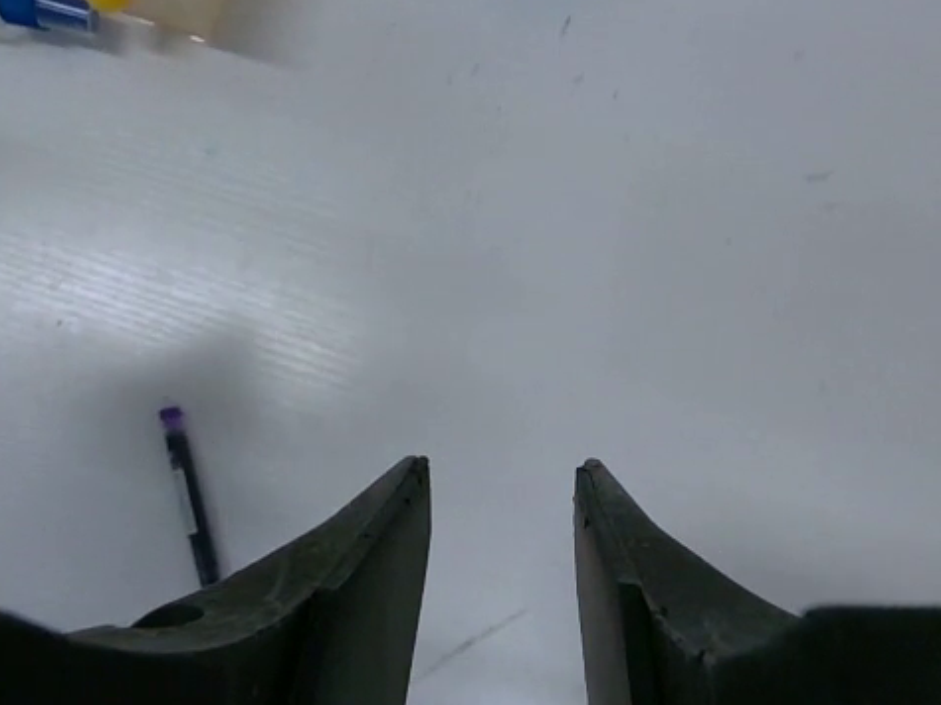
Straight-line range from the fingertips to the blue cap at pixel (26, 2): 0.346 m.
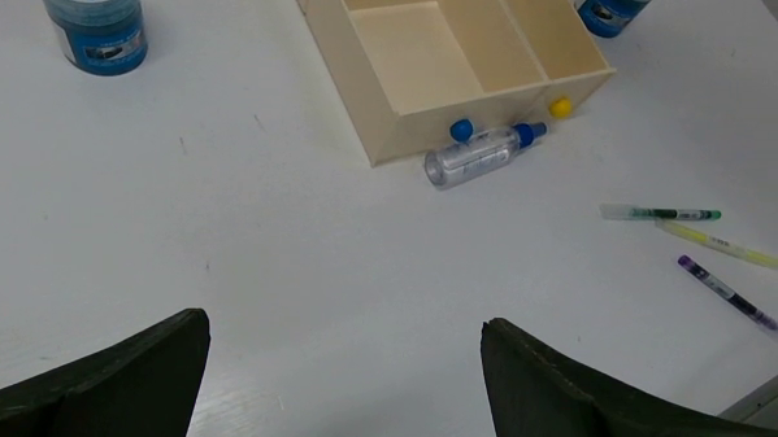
Straight-line range from the fingertips to the blue ball at pixel (461, 131): 0.315 m.
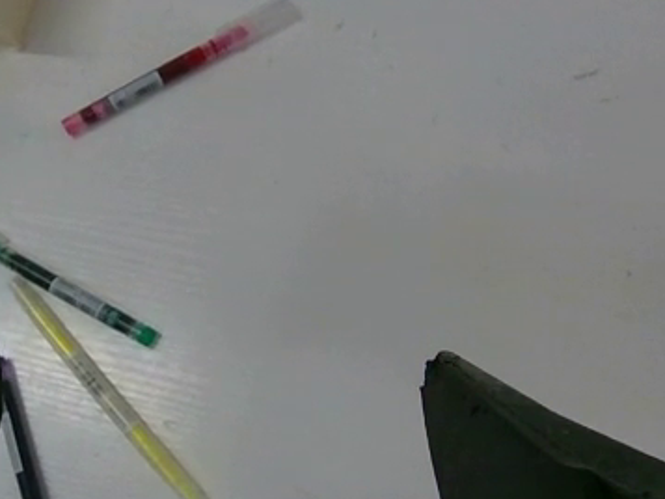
Straight-line range from the fingertips to the yellow pen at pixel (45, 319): 0.240 m.
